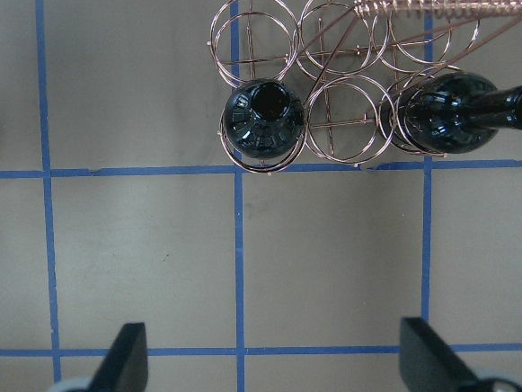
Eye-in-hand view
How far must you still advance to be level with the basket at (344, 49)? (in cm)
Close to 36.8 cm.
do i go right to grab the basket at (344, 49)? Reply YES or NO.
YES
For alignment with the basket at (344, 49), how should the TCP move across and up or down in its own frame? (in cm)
Move 11.6 cm right and 18.1 cm up.
